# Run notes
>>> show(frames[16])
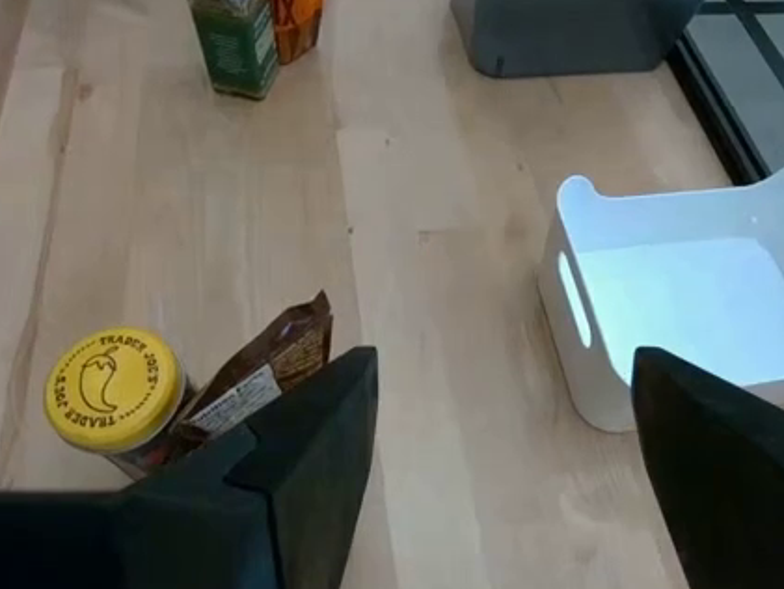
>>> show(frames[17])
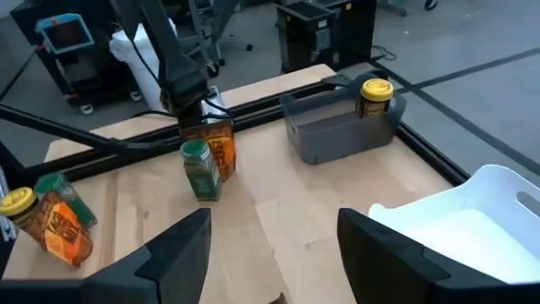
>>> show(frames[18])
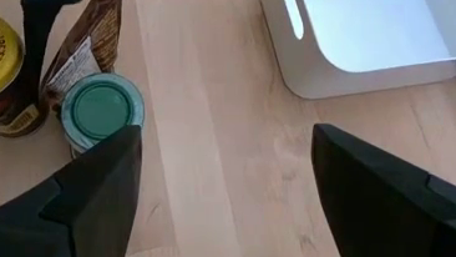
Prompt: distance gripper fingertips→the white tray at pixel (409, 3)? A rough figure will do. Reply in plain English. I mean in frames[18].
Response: The Euclidean distance from the gripper fingertips to the white tray at pixel (409, 3) is 380 millimetres.

